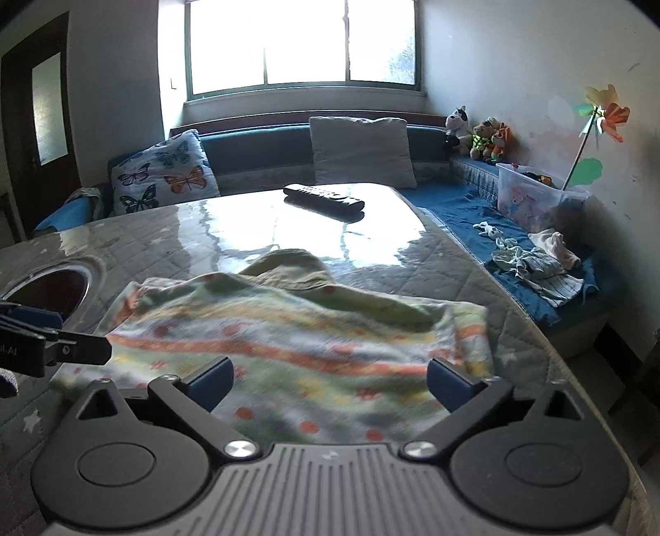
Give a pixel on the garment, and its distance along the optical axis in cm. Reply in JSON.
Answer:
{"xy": [288, 342], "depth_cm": 20.5}

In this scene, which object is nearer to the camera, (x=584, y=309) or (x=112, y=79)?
(x=584, y=309)

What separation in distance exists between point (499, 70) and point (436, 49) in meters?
0.898

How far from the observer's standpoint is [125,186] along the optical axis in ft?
4.570

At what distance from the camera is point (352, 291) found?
0.814ft

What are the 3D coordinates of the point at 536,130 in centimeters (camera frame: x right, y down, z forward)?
(110.5, -83.3, 121.0)

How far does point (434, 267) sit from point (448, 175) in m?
1.817

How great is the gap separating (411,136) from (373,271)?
1779 mm

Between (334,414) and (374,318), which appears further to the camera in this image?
(374,318)

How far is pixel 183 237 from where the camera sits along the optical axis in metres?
0.423

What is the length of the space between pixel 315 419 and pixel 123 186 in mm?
1813

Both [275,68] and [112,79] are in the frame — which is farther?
[275,68]

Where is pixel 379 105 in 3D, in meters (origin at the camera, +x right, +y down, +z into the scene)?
(0.430, -1.569, 2.314)

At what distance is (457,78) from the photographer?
176.5 centimetres

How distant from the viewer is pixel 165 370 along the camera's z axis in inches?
7.14

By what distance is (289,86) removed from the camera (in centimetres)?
222.9

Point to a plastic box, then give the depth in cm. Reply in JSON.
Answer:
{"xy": [532, 198], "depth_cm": 107.4}

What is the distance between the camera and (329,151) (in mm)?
1701

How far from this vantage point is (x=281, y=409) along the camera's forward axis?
0.161 m
